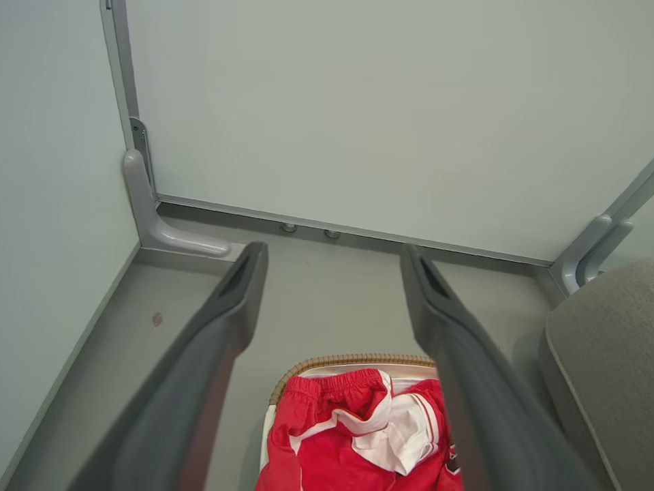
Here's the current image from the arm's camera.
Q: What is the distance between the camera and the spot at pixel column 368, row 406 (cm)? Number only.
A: 38.4
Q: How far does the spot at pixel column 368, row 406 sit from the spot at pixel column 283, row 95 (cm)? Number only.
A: 46.8
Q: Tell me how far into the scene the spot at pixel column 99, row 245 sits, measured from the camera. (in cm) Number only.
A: 45.0
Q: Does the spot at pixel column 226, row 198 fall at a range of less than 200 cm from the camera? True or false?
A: True.
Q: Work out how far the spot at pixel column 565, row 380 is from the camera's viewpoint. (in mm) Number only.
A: 531
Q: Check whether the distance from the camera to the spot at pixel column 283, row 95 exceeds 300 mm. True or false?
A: True.
